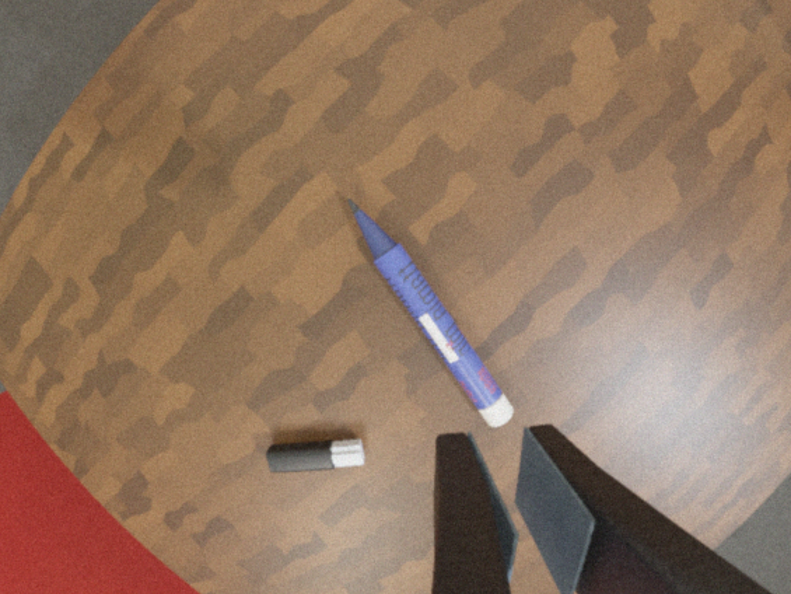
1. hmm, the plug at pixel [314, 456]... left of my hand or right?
Left.
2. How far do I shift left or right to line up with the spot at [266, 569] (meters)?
Left: 0.092 meters.
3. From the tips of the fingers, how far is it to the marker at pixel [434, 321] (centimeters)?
Around 11.4 centimeters.
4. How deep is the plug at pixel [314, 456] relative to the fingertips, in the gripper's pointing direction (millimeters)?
Around 120 millimeters.
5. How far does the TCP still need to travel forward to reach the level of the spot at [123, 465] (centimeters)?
Around 14.3 centimeters.
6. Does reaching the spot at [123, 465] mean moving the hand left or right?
Left.
